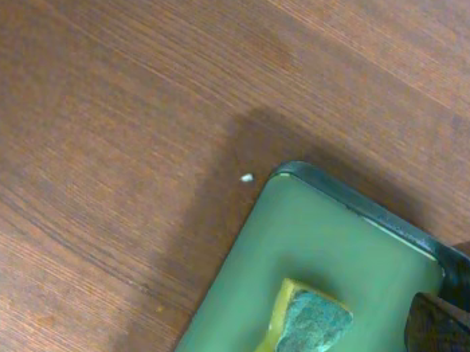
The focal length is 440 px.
gripper advance to level with the sponge at (309, 324): 18.0 cm
hand lateral shift for the sponge at (309, 324): right 8.9 cm
